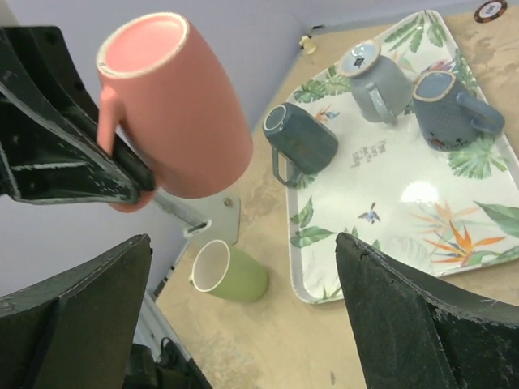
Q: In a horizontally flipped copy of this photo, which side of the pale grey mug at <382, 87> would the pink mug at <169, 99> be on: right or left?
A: Right.
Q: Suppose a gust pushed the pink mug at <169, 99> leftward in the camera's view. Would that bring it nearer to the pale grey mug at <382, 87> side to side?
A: No.
